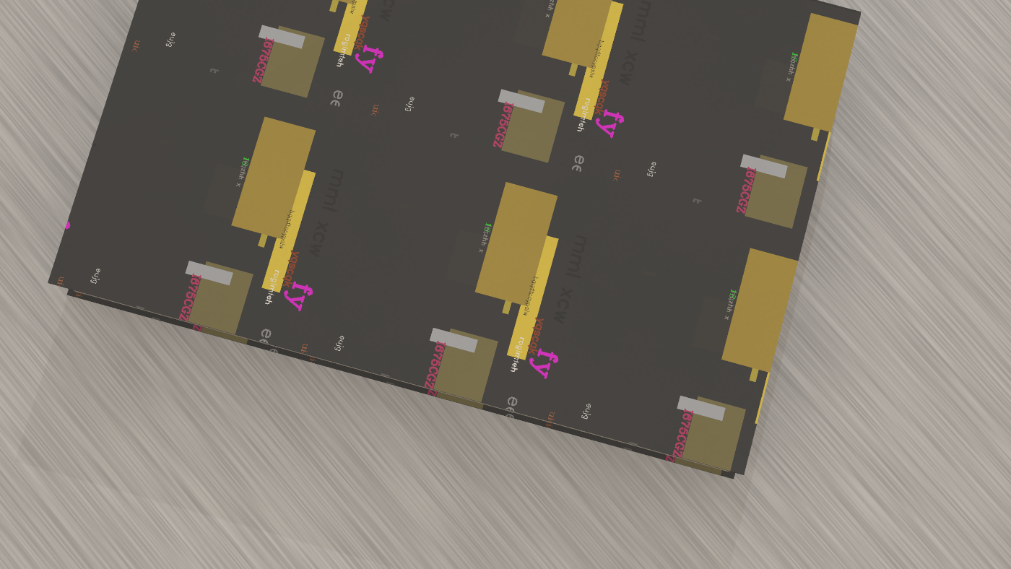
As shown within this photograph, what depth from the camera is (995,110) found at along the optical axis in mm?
505

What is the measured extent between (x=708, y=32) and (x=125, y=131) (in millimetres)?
162

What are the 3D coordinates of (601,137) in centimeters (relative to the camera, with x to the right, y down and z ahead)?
(2.6, -4.0, 48.1)

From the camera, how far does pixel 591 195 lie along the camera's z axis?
18.83 inches

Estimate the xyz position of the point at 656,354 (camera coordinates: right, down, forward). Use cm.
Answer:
(4.0, 1.9, 47.1)

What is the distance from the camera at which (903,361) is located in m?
0.493

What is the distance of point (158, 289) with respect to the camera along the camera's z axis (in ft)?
1.556

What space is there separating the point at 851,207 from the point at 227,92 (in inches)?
7.01

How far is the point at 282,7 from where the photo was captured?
487 millimetres

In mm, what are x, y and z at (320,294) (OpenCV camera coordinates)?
(-50, 3, 474)

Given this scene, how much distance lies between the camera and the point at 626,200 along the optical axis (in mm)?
478

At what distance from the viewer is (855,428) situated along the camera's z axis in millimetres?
490

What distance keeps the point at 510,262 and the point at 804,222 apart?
0.080 meters

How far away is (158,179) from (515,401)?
0.114m

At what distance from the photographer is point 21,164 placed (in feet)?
1.647

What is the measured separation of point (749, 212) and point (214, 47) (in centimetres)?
15.4

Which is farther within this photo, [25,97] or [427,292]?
[25,97]

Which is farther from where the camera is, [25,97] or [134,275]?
[25,97]

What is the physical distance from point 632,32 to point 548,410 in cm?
10.7

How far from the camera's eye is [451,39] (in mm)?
485
